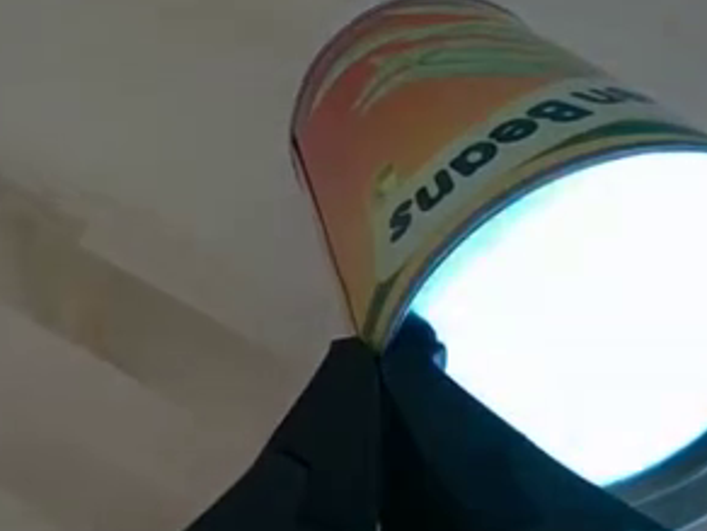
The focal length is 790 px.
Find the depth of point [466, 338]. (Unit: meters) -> 0.116 meters.
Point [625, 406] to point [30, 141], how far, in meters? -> 0.211 meters.
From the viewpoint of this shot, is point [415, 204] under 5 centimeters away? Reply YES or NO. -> NO.
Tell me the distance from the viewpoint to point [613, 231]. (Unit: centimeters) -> 11.5 centimeters.
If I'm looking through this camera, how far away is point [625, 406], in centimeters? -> 13.0 centimeters.
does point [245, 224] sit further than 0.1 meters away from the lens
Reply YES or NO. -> YES.
